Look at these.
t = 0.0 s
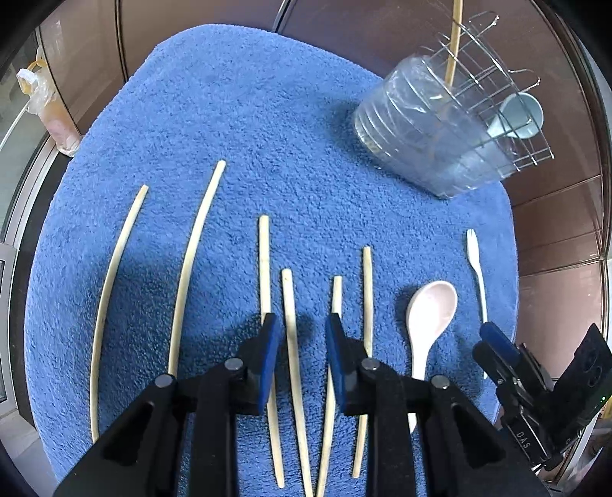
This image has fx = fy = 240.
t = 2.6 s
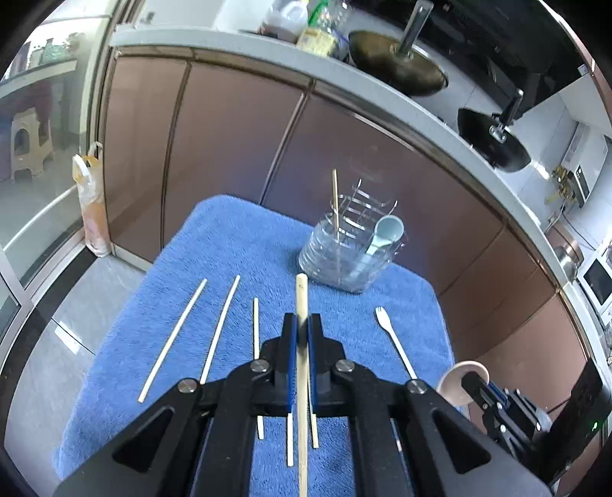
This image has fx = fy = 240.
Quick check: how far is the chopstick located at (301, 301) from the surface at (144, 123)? 0.576 m
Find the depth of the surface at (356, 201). 0.479 m
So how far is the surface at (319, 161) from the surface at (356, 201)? 0.117 m
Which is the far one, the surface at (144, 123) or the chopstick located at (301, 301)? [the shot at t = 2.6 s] the surface at (144, 123)
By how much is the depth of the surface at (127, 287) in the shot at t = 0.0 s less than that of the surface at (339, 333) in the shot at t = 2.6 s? 0.240 m
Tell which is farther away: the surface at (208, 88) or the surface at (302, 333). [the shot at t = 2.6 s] the surface at (208, 88)
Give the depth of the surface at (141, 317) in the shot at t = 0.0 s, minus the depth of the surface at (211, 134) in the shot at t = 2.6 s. -0.309 m
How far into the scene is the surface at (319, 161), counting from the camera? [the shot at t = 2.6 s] 0.433 m
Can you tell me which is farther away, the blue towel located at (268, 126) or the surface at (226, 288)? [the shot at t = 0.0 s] the blue towel located at (268, 126)
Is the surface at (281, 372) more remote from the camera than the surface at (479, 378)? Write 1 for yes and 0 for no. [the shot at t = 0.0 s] 0
